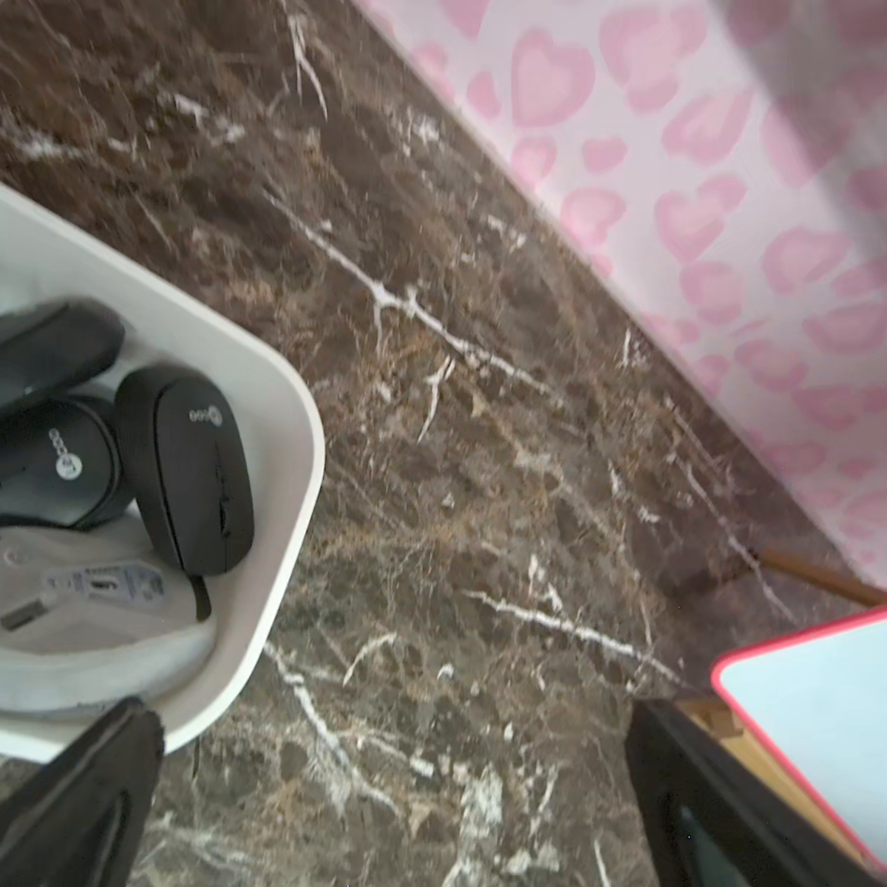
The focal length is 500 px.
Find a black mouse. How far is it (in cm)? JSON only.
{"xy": [181, 445], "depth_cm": 22.6}
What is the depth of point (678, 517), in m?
0.467
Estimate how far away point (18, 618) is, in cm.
16.8
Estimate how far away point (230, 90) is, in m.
0.333
